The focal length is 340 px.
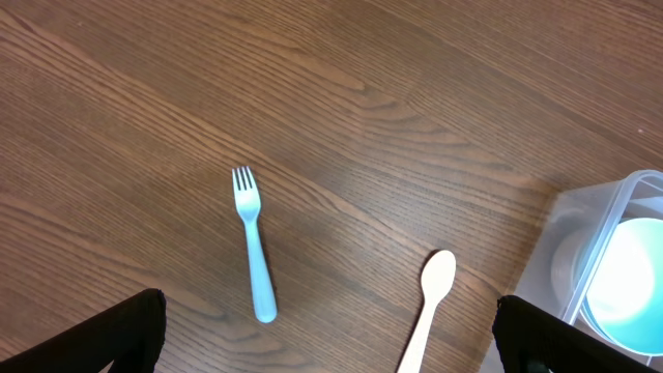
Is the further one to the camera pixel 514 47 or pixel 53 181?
pixel 514 47

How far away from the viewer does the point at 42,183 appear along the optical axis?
13.63 inches

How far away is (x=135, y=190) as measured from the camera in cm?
34.9

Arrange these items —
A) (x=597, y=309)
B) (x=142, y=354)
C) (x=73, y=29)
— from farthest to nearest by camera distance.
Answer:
(x=73, y=29) > (x=597, y=309) > (x=142, y=354)

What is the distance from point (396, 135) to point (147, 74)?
276 millimetres

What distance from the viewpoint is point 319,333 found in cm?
34.5

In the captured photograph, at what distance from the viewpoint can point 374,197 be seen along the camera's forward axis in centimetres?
35.9

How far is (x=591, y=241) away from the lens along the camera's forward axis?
0.896 feet

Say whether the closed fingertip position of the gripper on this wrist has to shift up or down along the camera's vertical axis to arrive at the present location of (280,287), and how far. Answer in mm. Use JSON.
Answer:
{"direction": "down", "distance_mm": 70}

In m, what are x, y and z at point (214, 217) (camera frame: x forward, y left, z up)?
(0.350, 0.123, -0.031)

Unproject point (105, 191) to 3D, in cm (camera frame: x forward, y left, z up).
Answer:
(34.8, 23.7, -0.4)

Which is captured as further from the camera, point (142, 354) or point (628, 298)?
point (628, 298)

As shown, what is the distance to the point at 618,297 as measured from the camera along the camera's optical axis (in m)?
0.34

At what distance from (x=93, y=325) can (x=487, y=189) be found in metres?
0.37

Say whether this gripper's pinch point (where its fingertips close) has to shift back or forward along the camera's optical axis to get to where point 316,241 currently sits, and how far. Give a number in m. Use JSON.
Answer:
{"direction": "forward", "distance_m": 0.257}

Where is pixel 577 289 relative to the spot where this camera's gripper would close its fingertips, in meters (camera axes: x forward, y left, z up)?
(0.169, -0.195, -0.047)

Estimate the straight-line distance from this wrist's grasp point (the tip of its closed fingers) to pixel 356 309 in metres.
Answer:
0.27

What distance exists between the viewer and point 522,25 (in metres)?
0.38

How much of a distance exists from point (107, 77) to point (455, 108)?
37.9 cm

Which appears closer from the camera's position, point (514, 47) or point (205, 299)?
point (205, 299)

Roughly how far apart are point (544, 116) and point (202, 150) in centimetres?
37.8

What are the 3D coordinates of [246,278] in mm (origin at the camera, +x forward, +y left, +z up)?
(347, 89, -94)

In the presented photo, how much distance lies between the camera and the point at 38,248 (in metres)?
0.34

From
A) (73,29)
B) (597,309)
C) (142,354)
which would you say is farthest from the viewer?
(73,29)

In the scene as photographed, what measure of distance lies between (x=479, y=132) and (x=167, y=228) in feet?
1.15

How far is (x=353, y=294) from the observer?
35.0 cm
